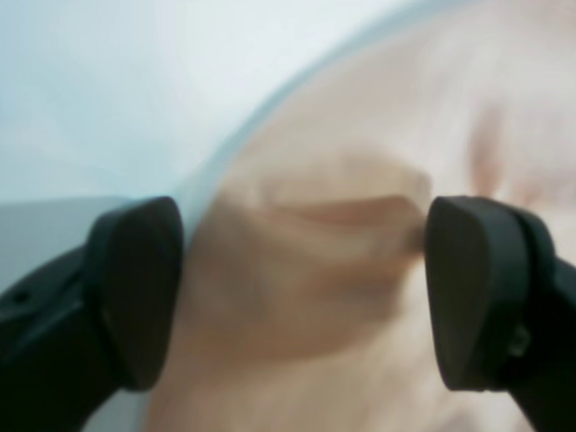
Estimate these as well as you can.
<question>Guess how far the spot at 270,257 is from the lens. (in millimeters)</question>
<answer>The depth is 108 millimeters.</answer>
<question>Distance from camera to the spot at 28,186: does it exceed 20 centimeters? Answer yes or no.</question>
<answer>no</answer>
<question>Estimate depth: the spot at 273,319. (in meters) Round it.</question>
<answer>Depth: 0.11 meters.</answer>
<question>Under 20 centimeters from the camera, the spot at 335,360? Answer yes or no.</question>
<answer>yes</answer>
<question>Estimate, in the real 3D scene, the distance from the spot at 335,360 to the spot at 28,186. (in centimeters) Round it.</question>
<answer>Around 8 centimeters, point to point.</answer>
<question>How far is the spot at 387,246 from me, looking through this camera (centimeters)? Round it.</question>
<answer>11 centimeters, roughly.</answer>
